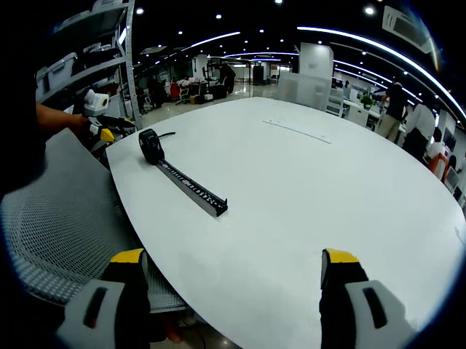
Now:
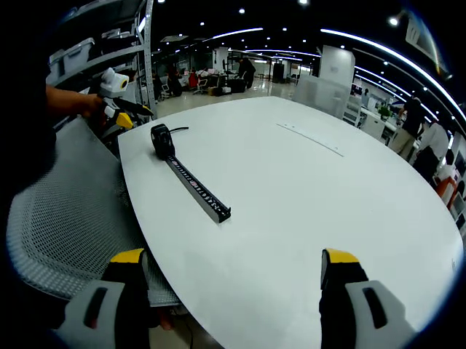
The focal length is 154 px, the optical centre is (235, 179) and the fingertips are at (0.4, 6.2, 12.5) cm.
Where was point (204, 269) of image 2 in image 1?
[206, 265]
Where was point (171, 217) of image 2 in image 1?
[166, 216]
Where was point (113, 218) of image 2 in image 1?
[107, 225]
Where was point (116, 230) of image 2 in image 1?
[110, 236]
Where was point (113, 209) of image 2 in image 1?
[106, 216]
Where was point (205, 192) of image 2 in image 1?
[199, 188]
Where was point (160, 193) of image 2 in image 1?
[153, 195]
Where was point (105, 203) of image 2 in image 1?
[98, 211]
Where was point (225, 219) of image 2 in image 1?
[222, 212]
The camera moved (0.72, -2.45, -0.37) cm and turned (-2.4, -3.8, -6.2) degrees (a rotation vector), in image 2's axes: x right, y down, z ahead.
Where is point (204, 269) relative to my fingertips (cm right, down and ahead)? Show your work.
Same point in image 1: (206, 265)
Lens distortion: too large to triangulate
Estimated depth ≈ 18.6 cm
Right of the camera ≈ -4.4 cm
Down from the camera ≈ 12.6 cm
From the fingertips = (right, down, depth) − fingertips = (-4.4, 12.6, 18.6) − (0.4, 6.2, 12.5) = (-4.8, 6.4, 6.1) cm
Between the fingers? no
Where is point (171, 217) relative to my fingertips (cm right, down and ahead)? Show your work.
Same point in image 1: (166, 216)
Lens distortion: small
With the camera's turn undone = (166, 216) rotated by (2.4, 3.8, 6.2) degrees = (175, 202)
Disparity in y = 202 − 217 = -15 px
Pixels from centre = 202 − 179 = 23 px
Depth = (focal length × move down − pixels from centre × move ahead) ÷ disparity = (154 × (-2.45) − 23 × (-0.37)) ÷ (-15) = (-377.3 − (-8.51)) ÷ (-15) = -368.79 ÷ (-15) = 24.6 cm
Right of the camera ≈ -11.1 cm
Down from the camera ≈ 6.5 cm
From the fingertips = (right, down, depth) − fingertips = (-11.1, 6.5, 24.6) − (0.4, 6.2, 12.5) = (-11.5, 0.3, 12.1) cm
Between the fingers? no
